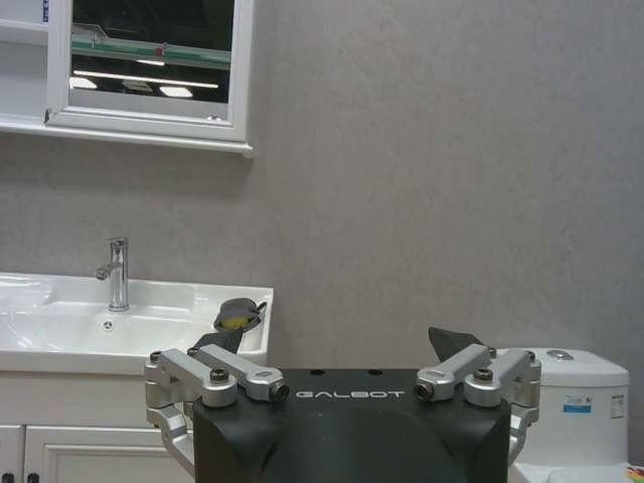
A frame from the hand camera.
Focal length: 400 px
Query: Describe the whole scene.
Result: This is a bathroom-like space with a plain grey wall. A white sink with a chrome faucet sits on a white cabinet at the left, below a mirrored wall cabinet, and a white toilet is at the lower right. A black and silver robot gripper reaches into view from the bottom.
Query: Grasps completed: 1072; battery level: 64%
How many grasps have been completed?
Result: 1072 grasps
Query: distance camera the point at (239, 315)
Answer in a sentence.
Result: From the lens, the point at (239, 315) is about 915mm away.
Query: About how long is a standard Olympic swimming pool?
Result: About 50 metres
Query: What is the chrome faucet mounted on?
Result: The chrome faucet is mounted on the back of the white sink.
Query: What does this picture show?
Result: It shows a robot gripper in front of a bathroom sink, a mirrored cabinet and a white toilet against a grey wall.
